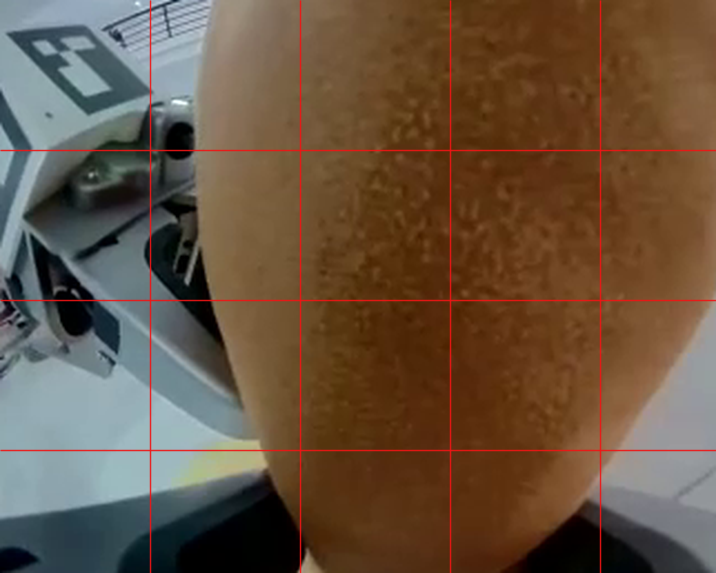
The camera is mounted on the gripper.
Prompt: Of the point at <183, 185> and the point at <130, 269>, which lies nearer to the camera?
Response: the point at <130, 269>

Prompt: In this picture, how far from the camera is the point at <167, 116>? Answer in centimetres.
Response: approx. 12.9 centimetres

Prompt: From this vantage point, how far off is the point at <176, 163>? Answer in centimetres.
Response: approx. 14.1 centimetres

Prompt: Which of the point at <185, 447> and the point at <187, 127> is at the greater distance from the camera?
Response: the point at <185, 447>

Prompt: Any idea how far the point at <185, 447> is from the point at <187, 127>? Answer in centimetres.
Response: approx. 41.7 centimetres

